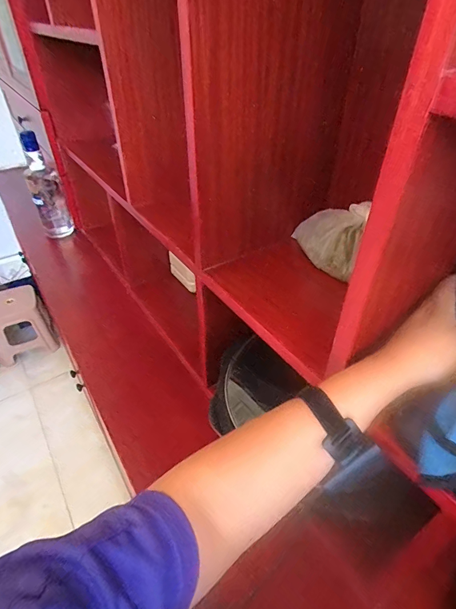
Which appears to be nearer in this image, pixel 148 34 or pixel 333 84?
pixel 333 84

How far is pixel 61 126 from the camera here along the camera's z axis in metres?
1.03

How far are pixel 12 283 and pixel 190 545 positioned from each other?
207.3 centimetres

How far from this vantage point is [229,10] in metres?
0.40

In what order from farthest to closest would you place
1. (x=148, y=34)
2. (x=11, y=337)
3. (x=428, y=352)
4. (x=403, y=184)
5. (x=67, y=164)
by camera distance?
(x=11, y=337) → (x=67, y=164) → (x=148, y=34) → (x=428, y=352) → (x=403, y=184)

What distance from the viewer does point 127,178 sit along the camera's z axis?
2.418 ft

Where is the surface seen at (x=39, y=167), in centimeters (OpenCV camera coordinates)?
(-61.5, -44.6, 115.7)

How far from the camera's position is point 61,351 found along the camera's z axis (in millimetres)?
1968

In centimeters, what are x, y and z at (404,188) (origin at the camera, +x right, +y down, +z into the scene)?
(12.6, -8.3, 25.4)

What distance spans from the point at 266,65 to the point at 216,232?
0.766ft

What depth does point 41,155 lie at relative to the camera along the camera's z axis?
1131 millimetres

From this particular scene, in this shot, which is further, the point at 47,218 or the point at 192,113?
the point at 47,218

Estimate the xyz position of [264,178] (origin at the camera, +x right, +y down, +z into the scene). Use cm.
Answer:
(5.9, -20.1, 56.9)

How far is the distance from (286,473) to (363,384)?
10.7 centimetres

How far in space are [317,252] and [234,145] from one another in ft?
0.67

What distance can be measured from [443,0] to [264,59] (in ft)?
1.03

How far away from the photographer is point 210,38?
405 millimetres

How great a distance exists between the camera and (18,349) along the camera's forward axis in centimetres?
186.0

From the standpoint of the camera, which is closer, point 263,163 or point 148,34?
point 263,163

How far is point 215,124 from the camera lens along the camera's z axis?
47.2 centimetres

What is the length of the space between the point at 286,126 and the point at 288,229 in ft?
0.58

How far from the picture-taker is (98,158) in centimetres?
110.3

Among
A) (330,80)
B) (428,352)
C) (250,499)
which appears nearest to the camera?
(250,499)
